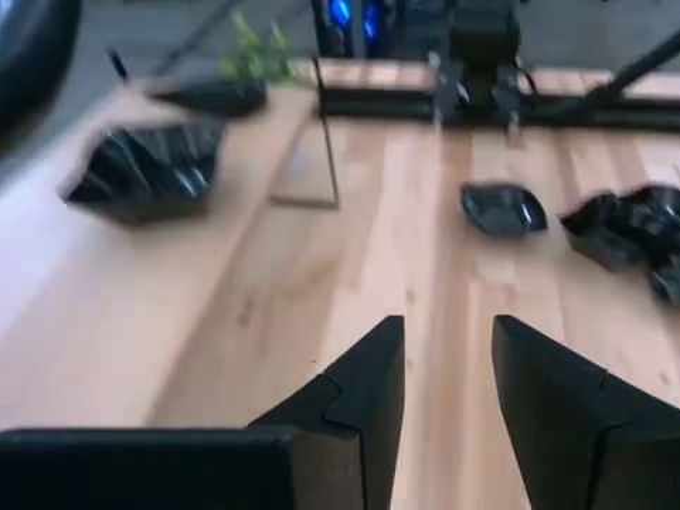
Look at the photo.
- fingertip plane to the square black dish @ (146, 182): 20.2 cm
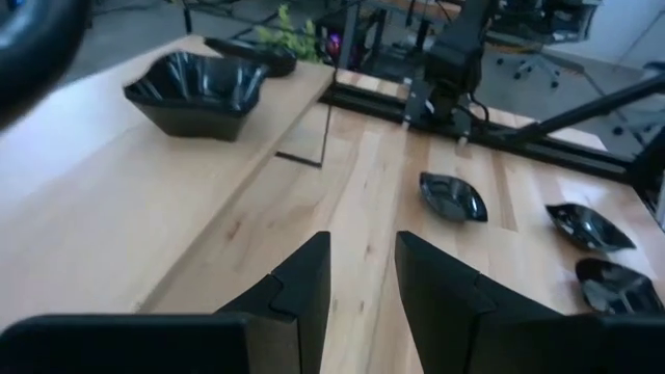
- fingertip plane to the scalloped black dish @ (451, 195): 33.0 cm
